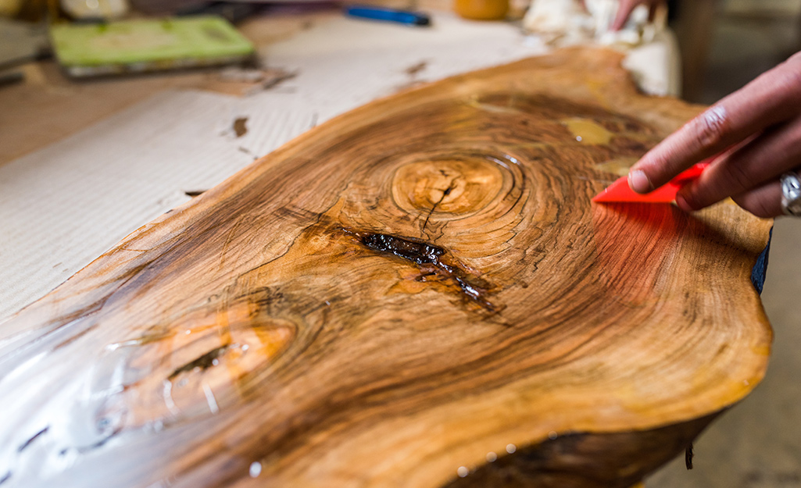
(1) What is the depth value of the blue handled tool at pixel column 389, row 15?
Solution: 0.817m
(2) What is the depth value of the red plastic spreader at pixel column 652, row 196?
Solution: 0.405m
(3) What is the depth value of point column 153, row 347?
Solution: 0.309m
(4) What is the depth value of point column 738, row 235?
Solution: 0.382m
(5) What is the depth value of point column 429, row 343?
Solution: 0.309m
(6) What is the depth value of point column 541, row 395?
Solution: 0.290m
